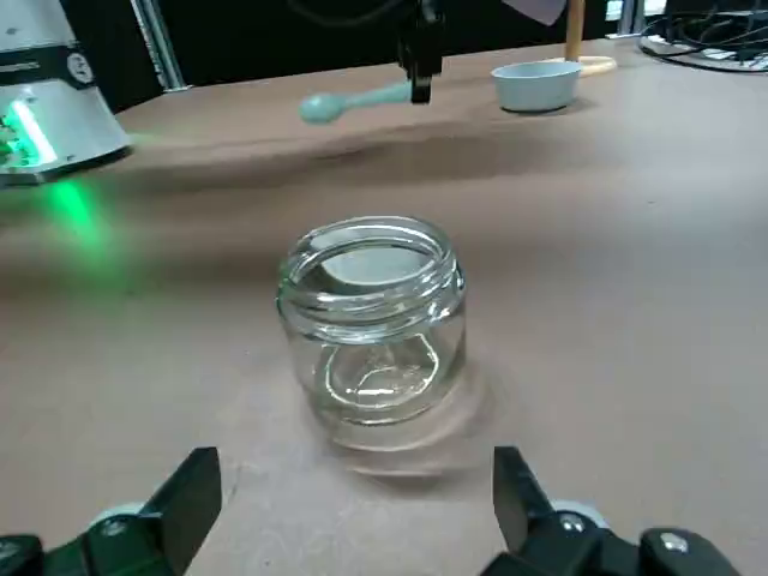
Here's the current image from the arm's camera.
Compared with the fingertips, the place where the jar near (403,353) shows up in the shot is higher.
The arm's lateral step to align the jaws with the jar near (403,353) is 0.017 meters right.
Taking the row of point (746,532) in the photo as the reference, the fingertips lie above it.
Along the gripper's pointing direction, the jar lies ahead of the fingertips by 0.072 meters.
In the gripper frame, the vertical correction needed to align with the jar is 0.016 meters up.
